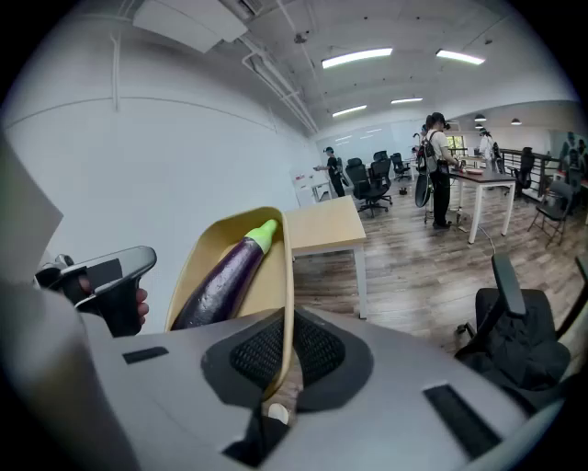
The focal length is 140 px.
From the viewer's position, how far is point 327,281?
4.544ft

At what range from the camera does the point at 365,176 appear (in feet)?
7.92

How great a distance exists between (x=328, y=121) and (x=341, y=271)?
16.829 feet

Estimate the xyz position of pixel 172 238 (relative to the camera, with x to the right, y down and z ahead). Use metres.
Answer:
(-0.737, 0.016, 0.674)

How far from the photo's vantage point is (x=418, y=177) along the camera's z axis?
1330mm

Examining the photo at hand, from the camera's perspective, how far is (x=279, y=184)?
6.805 feet

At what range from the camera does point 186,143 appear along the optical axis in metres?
0.77

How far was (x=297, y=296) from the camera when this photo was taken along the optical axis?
1.33 metres

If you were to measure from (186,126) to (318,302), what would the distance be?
186.5 centimetres

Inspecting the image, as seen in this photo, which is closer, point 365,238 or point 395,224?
point 365,238

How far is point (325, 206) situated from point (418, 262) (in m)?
1.12

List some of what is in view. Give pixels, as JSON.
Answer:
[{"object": "eggplant", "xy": [226, 275]}]

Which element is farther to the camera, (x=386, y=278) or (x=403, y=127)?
(x=403, y=127)

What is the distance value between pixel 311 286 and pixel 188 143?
1695 mm

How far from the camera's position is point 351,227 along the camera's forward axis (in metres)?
0.72

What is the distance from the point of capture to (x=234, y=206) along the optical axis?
1.19 m

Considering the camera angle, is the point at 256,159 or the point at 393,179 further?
the point at 393,179

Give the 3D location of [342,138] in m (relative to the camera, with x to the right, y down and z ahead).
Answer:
(1.689, -3.472, 4.196)
